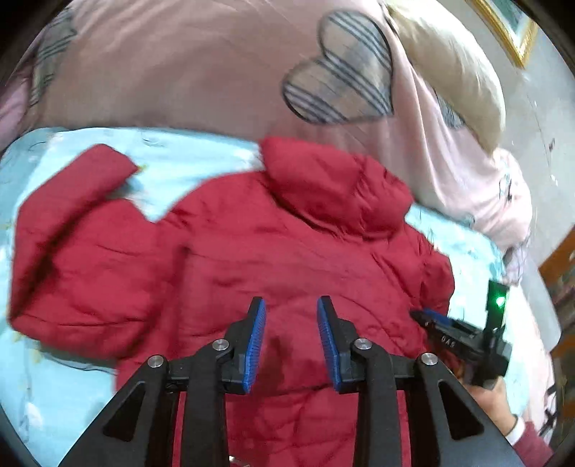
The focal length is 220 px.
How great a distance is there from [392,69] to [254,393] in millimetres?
438

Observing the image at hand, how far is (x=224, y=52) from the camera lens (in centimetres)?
20.6

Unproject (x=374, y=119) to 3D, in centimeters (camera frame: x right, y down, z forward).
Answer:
(13.9, -19.5, 31.1)

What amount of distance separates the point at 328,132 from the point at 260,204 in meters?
0.177

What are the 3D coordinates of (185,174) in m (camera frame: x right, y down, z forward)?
(-0.138, -0.086, 0.269)

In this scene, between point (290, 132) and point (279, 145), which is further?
point (290, 132)

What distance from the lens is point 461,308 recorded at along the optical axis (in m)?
0.363

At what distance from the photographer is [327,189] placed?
0.903 ft

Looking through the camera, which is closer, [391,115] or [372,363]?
[372,363]

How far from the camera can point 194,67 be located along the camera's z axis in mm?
214

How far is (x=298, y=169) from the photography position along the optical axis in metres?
0.259

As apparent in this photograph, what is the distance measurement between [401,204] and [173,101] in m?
0.384

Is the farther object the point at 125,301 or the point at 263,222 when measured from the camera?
the point at 263,222

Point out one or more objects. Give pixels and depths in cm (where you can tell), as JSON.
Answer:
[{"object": "dark red sleeve", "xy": [531, 445]}, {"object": "beige pillow", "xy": [452, 72]}, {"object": "red quilted puffer jacket", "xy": [251, 259]}, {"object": "pink duvet", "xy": [179, 72], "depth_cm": 21.4}]

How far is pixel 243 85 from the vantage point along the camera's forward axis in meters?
0.249

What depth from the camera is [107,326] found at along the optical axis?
0.374 ft

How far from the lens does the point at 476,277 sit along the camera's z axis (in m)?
0.457

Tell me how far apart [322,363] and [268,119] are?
0.310 m
